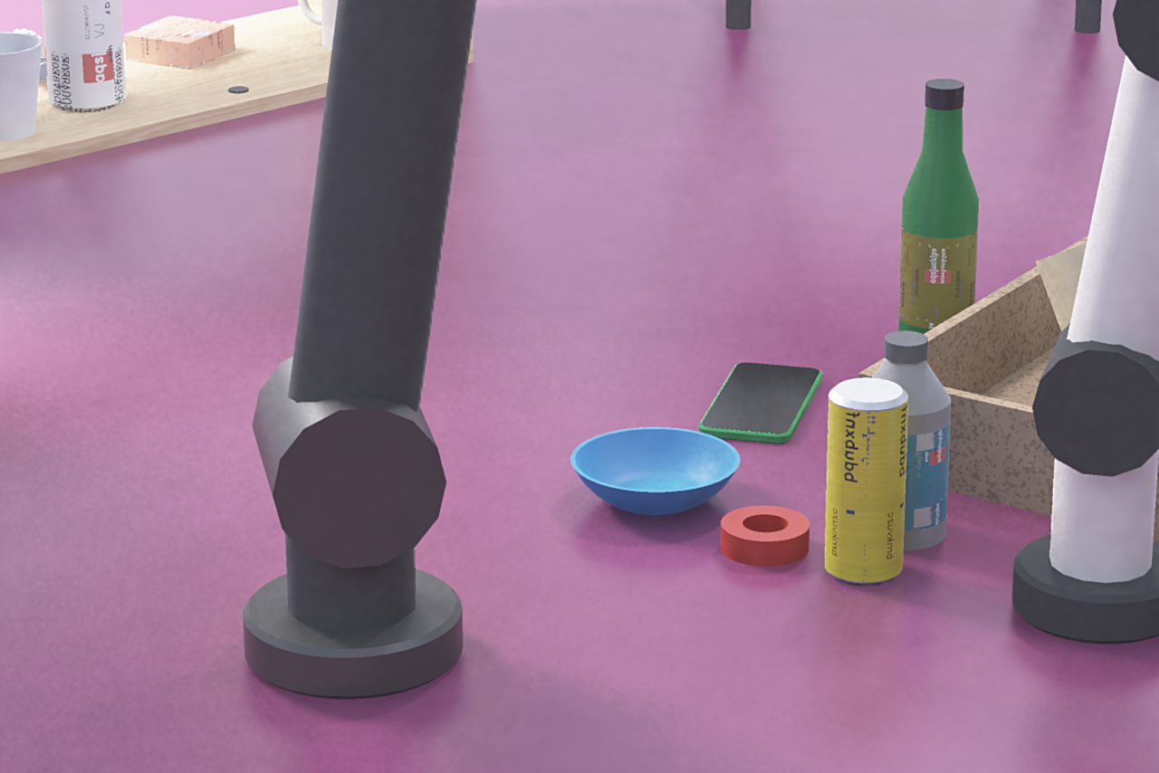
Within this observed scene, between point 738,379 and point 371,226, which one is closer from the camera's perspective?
point 371,226

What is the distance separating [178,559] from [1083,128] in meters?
1.281

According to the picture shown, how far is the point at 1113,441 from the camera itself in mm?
2081

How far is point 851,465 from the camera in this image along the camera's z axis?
218.0 centimetres

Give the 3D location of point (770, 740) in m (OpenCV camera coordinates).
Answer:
(0.117, 0.217, 2.003)

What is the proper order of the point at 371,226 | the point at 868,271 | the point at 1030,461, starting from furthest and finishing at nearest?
the point at 868,271 > the point at 1030,461 > the point at 371,226

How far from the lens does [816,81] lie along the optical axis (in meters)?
3.377

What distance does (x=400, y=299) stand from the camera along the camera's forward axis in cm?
199.9

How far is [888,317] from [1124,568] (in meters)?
0.613

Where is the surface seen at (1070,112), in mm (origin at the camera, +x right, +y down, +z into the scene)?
(491, -274, 3264)

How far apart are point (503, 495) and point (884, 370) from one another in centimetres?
30.2

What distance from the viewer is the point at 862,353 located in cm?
263.0

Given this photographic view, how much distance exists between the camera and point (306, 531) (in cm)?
202.0

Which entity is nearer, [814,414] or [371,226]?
[371,226]

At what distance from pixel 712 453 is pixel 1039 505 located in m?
0.239

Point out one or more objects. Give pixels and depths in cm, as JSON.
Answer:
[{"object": "phone", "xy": [761, 403], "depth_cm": 250.7}, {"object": "can", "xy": [866, 481], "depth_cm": 218.1}]

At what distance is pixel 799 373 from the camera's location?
2.566 meters

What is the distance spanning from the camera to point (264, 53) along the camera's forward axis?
343.2 centimetres
